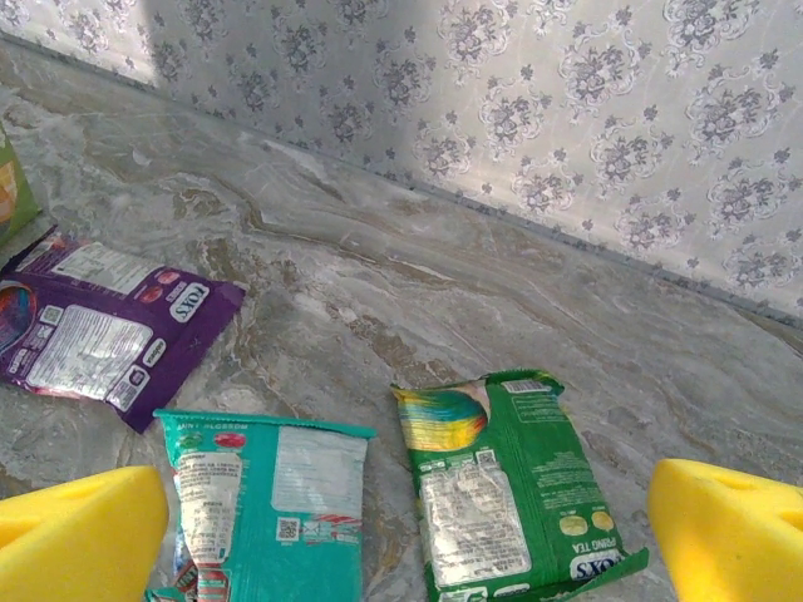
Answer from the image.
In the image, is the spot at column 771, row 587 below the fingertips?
Yes.
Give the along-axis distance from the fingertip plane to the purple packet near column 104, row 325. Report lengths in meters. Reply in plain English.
The fingertips would draw level with the purple packet near column 104, row 325 after a forward move of 0.230 meters.
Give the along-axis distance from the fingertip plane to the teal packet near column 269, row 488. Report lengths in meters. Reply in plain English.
The fingertips would draw level with the teal packet near column 269, row 488 after a forward move of 0.135 meters.
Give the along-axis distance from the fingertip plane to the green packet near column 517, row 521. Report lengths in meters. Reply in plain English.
The fingertips would draw level with the green packet near column 517, row 521 after a forward move of 0.141 meters.
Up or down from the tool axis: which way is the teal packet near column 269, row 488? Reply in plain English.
To aim directly at the teal packet near column 269, row 488, the end effector must shift, in its own frame, down.
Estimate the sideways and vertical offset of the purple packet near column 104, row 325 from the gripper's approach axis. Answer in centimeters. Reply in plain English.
The in-plane displacement from the gripper axis to the purple packet near column 104, row 325 amounts to 20.7 centimeters to the left and 8.7 centimeters down.
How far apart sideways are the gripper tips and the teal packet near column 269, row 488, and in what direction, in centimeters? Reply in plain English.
The left/right displacement of the teal packet near column 269, row 488 relative to the tool tip is 7.6 centimeters to the left.
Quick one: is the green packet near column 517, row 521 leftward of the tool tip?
no
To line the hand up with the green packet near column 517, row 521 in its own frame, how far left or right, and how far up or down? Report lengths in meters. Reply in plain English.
The in-plane displacement from the gripper axis to the green packet near column 517, row 521 amounts to 0.069 meters to the right and 0.175 meters down.
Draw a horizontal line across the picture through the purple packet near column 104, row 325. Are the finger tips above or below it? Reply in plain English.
In the picture, the finger tips are below the purple packet near column 104, row 325.
